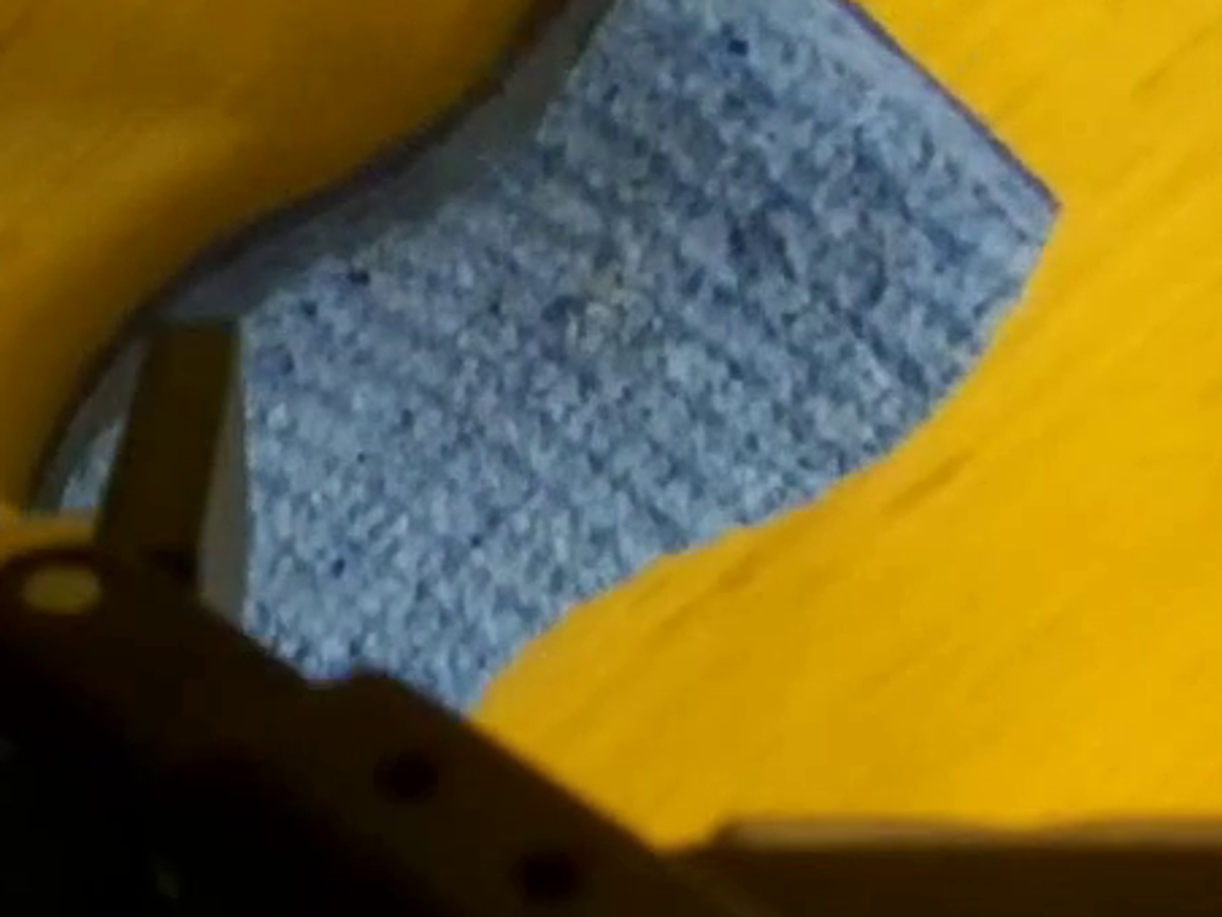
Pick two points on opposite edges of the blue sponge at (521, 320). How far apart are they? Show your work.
True span ≈ 6.2 cm
Edges: (378, 161), (717, 537)
Span in the image = √((717 − 378)² + (537 − 161)²) = 506 px
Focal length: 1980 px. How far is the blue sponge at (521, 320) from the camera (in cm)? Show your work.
Depth = focal length × true span / span in the image = 1980 × 6.2 / 506 = 24.3 cm
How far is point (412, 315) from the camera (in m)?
0.231
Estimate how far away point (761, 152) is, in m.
0.225
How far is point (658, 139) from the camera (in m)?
0.224
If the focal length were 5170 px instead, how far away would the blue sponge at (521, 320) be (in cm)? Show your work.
Depth = focal length × true span / span in the image = 5170 × 6.2 / 506 = 63.3 cm
